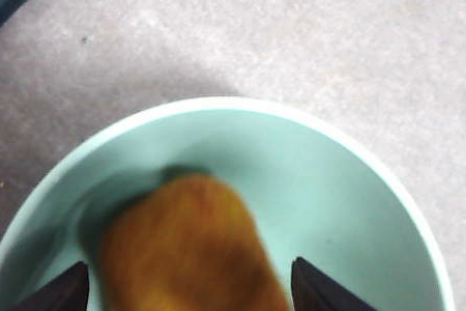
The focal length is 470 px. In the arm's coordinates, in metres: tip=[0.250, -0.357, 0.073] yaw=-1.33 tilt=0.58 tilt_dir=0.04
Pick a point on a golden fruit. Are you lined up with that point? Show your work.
Golden fruit: at (195, 295)
Where the gripper would land: (193, 273)
Gap right in the image ≈ 0.001 m
Gap up in the image ≈ -0.006 m
Image right, in the arm's axes = (cos(yaw), sin(yaw)) = (cos(-1.33), sin(-1.33)) = (0.238, -0.971)
Image up, in the arm's axes = (-sin(yaw), cos(yaw)) = (0.971, 0.238)
Move = gap right * image right + gap up * image up = 0.001 * (0.238, -0.971) + (-0.006) * (0.971, 0.238) = (-0.006, -0.002) m
New position = tip + move = (0.250, -0.357) + (-0.006, -0.002) = (0.244, -0.359) m
Length of the move = sqrt((-0.006)^2 + (-0.002)^2) = 0.006 m
Lined up (within 0.02 m)? 0.006 < 0.02, so yes
